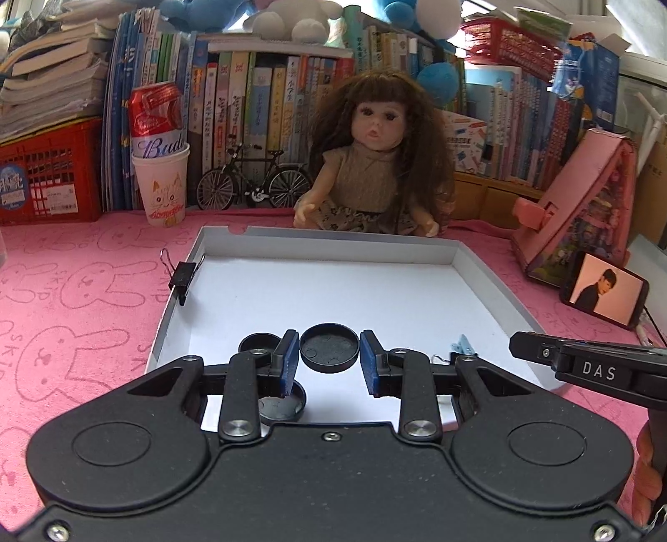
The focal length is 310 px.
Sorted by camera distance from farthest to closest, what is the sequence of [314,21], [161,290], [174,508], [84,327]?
[314,21] > [161,290] > [84,327] > [174,508]

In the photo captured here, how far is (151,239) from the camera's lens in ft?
1.096

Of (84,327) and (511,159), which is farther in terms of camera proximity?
(511,159)

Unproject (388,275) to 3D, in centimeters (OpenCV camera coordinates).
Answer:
(6.2, 1.4, 33.5)

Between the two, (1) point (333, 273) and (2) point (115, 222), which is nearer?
(1) point (333, 273)

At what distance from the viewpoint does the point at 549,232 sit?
0.354 metres

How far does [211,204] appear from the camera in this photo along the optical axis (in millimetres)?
422

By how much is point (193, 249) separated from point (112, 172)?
248mm

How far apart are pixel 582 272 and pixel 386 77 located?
14.29 inches

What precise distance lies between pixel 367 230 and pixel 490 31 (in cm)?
47.0

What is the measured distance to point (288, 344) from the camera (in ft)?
0.423

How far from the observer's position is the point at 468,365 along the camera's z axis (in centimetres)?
8.9

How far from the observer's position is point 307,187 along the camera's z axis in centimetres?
45.1

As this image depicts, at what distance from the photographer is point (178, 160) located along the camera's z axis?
1.076 ft

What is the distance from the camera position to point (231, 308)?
9.85 inches

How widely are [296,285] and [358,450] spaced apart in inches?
9.61

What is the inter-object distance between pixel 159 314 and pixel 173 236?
0.485 ft

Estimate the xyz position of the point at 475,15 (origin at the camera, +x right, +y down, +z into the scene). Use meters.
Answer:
(0.294, -0.506, 0.434)

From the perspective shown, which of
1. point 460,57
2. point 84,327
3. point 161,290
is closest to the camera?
point 84,327

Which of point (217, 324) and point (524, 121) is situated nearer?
point (217, 324)

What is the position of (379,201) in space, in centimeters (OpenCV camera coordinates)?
(6.1, -7.8, 38.8)

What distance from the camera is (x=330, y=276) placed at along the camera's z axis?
0.316m
